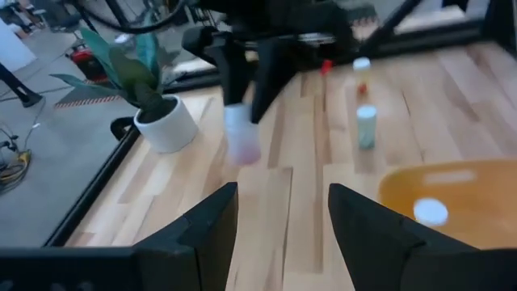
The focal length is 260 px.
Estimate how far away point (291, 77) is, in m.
0.265
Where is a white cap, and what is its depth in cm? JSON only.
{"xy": [430, 209], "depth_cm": 23.4}
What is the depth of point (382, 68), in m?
0.513
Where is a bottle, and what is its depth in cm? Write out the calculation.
Location: (241, 129)
Opposite edges: (239, 103), (244, 164)
Span in the image = √((244 - 239)² + (164 - 103)²) = 61 px
True span ≈ 6.1 cm
Distance = focal length × true span / span in the image = 260 × 6.1 / 61 = 26.0 cm
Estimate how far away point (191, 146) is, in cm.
50.4
